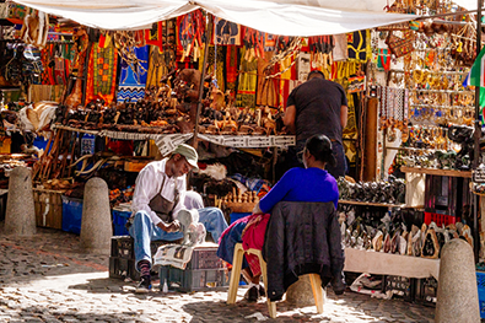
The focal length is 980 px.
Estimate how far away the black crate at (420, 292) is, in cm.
791.8
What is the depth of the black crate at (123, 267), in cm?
855.5
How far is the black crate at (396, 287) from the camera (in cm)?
807.0
